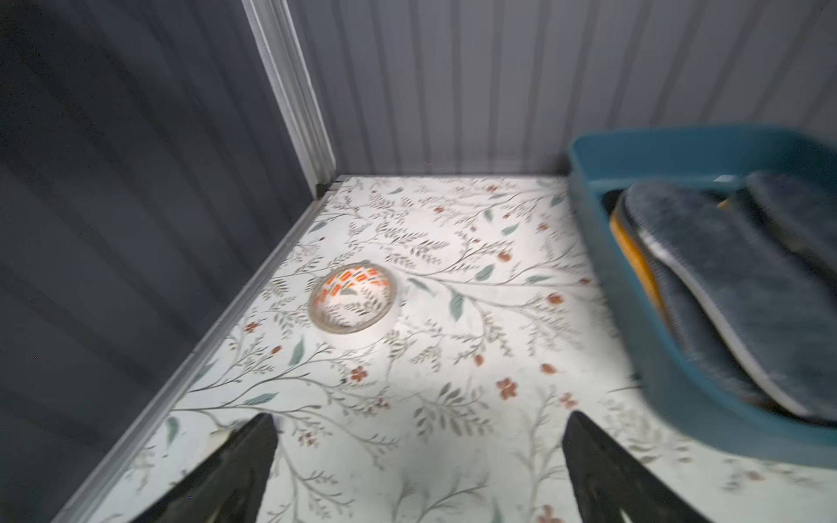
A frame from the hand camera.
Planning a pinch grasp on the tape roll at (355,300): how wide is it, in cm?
about 8.7 cm

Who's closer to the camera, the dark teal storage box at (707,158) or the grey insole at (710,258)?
the grey insole

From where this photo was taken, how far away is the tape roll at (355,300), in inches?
about 12.5 in

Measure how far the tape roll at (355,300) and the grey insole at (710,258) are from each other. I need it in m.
about 0.315 m

